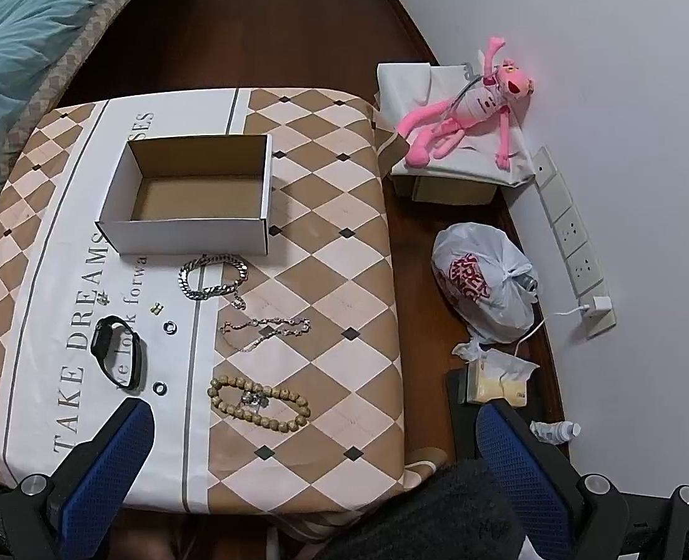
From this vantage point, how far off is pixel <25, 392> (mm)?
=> It's roughly 304 millimetres from the lens.
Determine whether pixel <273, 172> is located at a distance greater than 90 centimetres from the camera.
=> No
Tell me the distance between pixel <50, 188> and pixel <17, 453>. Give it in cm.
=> Around 36.0 centimetres, point to point.
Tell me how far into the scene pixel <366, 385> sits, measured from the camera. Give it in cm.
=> It's about 37.1 centimetres away.
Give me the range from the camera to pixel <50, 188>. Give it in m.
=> Roughly 0.419 metres.
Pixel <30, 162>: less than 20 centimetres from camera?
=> No
